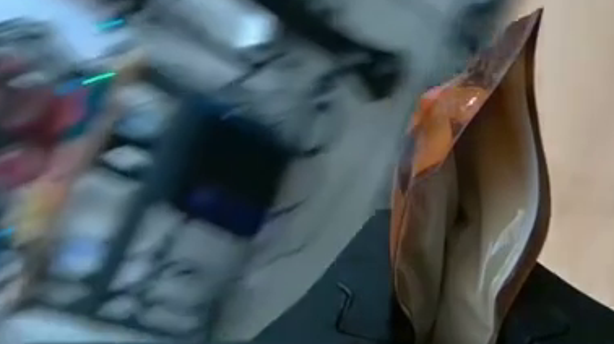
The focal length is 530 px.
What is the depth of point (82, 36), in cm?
259.1
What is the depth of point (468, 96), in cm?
8.0
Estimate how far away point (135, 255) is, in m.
2.64
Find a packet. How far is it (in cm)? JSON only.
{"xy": [471, 184], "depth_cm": 7.6}
